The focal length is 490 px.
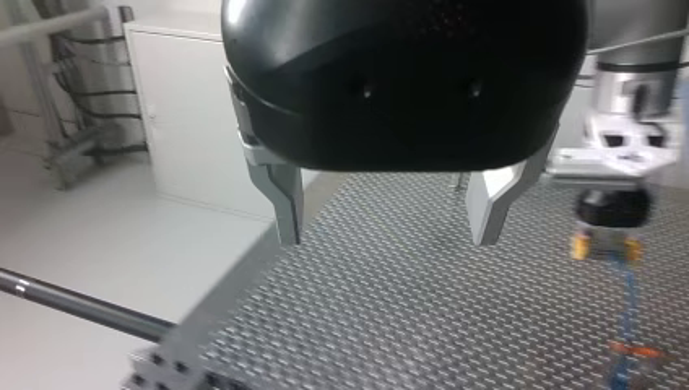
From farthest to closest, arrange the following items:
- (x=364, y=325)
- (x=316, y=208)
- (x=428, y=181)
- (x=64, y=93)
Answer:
(x=64, y=93) > (x=428, y=181) > (x=316, y=208) > (x=364, y=325)

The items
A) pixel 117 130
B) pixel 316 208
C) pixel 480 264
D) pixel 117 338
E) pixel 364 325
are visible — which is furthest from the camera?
pixel 117 130

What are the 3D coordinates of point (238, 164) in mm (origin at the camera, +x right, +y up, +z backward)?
(-419, 170, -1846)

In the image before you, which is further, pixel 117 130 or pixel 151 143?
pixel 117 130

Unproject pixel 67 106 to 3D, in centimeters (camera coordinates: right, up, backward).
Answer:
(-124.2, 45.7, -217.8)

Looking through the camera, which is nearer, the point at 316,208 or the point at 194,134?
the point at 316,208

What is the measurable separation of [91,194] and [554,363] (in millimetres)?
2068

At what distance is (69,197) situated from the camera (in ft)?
6.897

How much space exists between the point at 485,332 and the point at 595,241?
16.6cm

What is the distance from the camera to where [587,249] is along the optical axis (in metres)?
0.576

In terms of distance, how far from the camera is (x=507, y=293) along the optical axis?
65.9 centimetres

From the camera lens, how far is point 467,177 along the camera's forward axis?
919 mm

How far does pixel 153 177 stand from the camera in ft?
7.370

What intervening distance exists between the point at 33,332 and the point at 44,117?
98.5 cm

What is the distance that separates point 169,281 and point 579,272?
1356mm

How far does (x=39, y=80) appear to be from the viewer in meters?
1.950

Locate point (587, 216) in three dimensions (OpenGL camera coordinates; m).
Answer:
(0.260, -0.007, -0.543)

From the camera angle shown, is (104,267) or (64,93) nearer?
(104,267)

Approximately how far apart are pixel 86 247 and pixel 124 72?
77.9cm

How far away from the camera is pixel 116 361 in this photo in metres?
1.405

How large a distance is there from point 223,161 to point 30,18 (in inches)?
35.84

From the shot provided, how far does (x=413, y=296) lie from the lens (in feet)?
2.124

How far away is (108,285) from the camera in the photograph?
5.441ft
